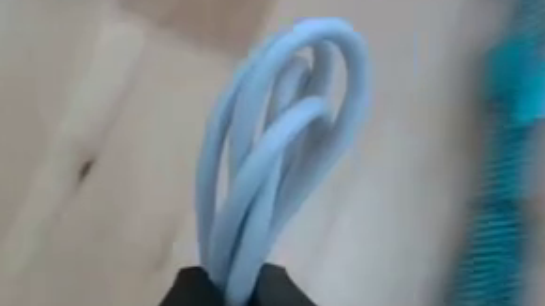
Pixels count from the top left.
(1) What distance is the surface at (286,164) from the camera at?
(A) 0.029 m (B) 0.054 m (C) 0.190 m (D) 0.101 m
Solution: (D) 0.101 m
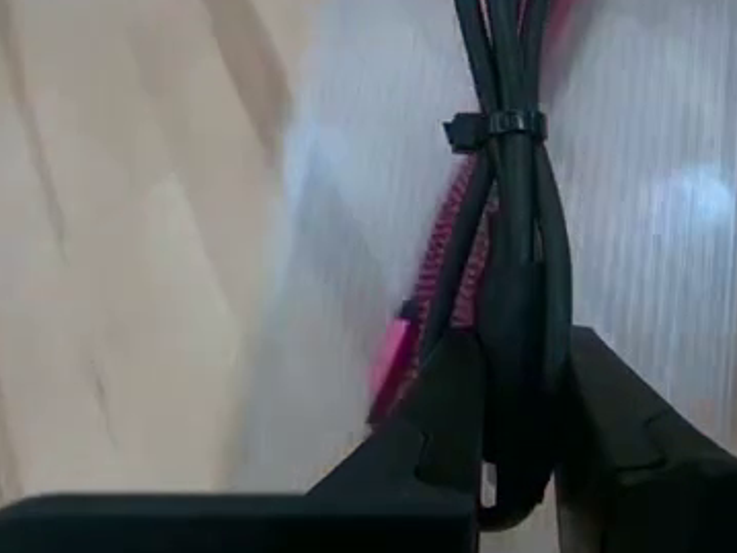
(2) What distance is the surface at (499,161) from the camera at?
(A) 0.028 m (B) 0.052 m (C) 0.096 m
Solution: (C) 0.096 m
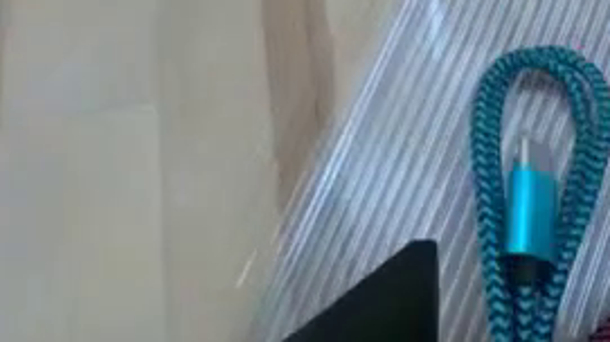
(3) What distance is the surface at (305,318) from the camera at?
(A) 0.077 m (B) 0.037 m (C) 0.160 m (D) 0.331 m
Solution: (C) 0.160 m
